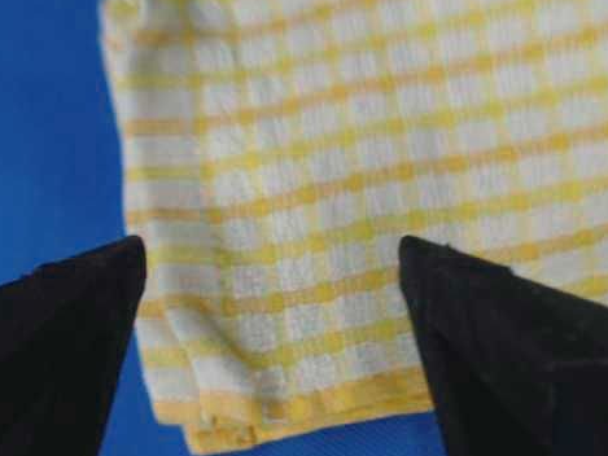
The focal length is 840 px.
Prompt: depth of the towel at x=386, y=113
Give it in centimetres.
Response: 23.1

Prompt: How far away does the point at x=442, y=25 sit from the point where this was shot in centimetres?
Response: 23.4

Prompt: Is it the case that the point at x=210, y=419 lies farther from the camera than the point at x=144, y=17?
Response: no

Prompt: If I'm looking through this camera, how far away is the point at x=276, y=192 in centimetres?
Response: 23.0

